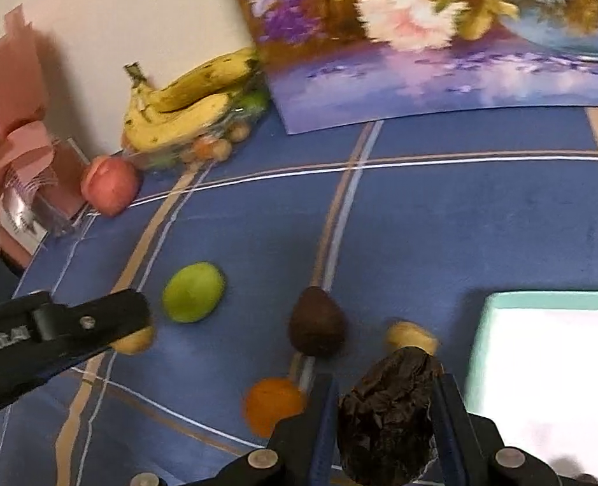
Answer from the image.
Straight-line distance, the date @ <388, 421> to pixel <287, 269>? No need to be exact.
approximately 18 cm
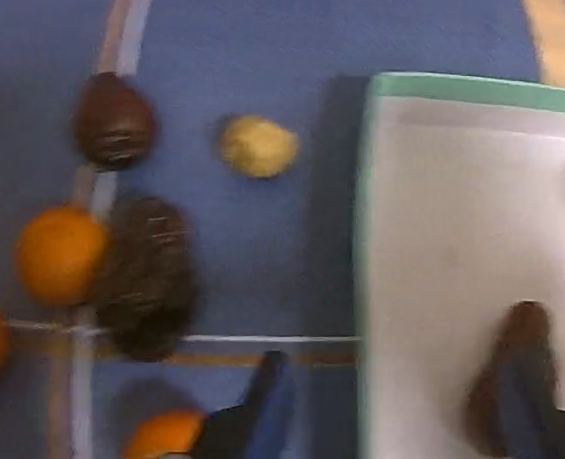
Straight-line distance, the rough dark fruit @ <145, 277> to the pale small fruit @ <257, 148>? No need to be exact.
approximately 6 cm
